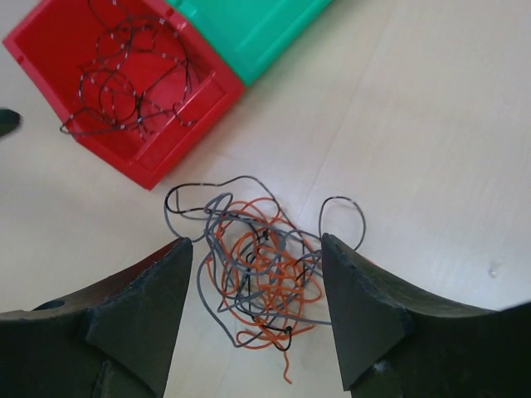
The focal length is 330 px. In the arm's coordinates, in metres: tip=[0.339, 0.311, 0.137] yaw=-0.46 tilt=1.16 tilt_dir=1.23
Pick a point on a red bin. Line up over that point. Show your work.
Red bin: at (137, 104)
Going straight down, the gripper lands at: (299, 263)
Gap right in the picture ≈ -0.156 m
Gap up in the picture ≈ 0.162 m
Picture right, in the arm's axes = (cos(yaw), sin(yaw)) = (cos(-0.46), sin(-0.46)) = (0.896, -0.444)
Picture up, in the arm's axes = (-sin(yaw), cos(yaw)) = (0.444, 0.896)
Move = gap right * picture right + gap up * picture up = -0.156 * (0.896, -0.444) + 0.162 * (0.444, 0.896) = (-0.068, 0.214) m
Target = tip + move = (0.339, 0.311) + (-0.068, 0.214) = (0.271, 0.525) m
Distance to move = sqrt((-0.068)^2 + 0.214^2) = 0.225 m
Lined up to begin with (within 0.02 m)? 0.225 >= 0.02, so no
